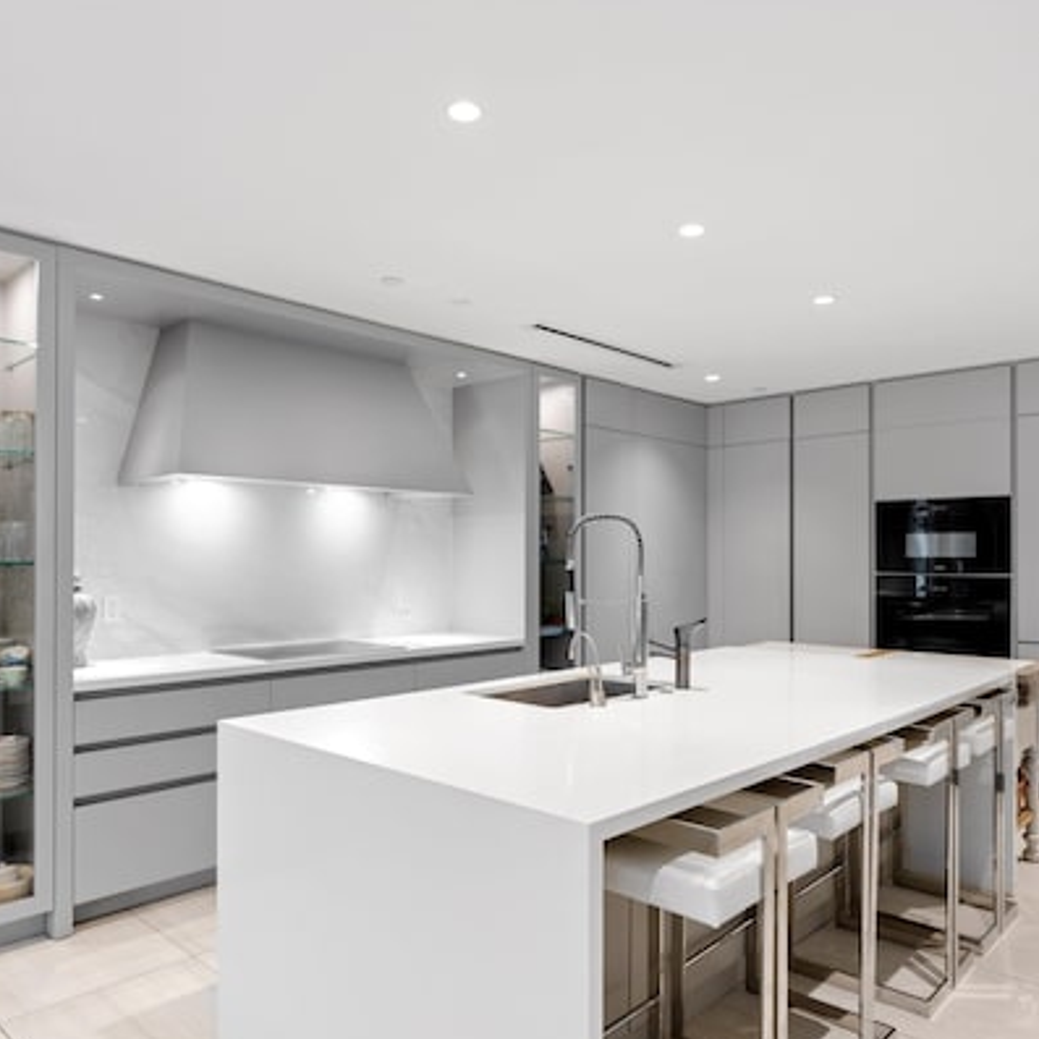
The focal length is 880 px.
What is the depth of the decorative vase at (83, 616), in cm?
354.9
